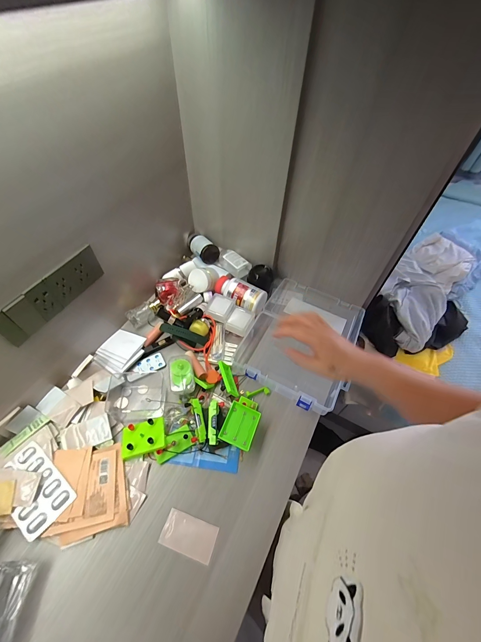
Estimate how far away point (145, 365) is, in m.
0.62
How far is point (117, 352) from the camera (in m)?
0.63
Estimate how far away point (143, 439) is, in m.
0.51
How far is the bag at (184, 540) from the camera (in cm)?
45.6
